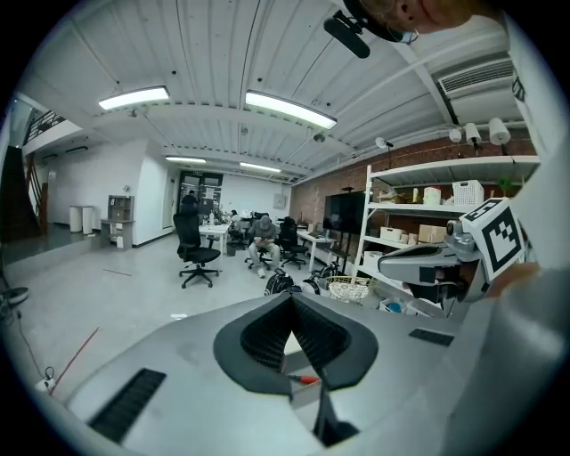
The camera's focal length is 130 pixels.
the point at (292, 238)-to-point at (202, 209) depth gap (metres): 1.3
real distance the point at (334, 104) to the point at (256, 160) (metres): 2.7
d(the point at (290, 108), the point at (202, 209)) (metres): 4.5
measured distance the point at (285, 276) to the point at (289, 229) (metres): 1.7
